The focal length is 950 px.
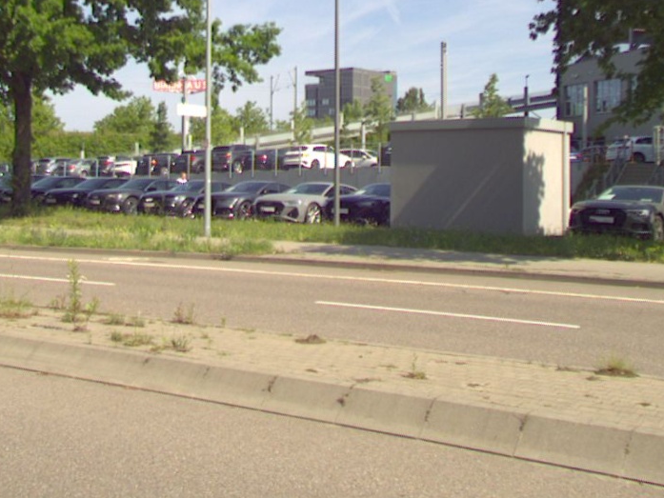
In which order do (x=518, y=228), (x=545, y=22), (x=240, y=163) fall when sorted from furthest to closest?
(x=240, y=163) > (x=518, y=228) > (x=545, y=22)

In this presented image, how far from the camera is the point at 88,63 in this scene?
2596cm

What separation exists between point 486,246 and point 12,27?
1432 cm

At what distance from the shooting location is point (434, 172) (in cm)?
2350

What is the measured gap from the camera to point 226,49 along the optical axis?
30.5m

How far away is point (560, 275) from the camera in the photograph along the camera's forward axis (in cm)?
1538

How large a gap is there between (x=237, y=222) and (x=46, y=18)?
24.5 feet

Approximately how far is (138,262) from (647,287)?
29.4 feet

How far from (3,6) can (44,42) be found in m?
1.34

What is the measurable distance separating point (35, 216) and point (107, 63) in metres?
5.72

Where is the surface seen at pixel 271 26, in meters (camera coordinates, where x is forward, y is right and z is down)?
(30.46, -1.96, -7.06)

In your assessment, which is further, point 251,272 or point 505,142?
point 505,142

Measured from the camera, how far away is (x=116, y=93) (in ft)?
96.4

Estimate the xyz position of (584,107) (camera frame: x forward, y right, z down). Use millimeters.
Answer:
(77659, 19913, -11134)

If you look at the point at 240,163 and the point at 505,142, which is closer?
the point at 505,142

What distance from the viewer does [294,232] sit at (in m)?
23.4

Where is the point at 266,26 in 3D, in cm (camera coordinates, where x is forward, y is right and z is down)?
(3031, -214, -703)

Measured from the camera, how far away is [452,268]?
16510 millimetres

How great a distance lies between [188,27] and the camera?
1230 inches

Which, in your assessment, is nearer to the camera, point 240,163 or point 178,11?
point 178,11

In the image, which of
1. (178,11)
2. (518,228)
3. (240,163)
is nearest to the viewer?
(518,228)

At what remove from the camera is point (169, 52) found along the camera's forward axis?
30.6 metres

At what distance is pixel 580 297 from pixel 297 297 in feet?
12.2
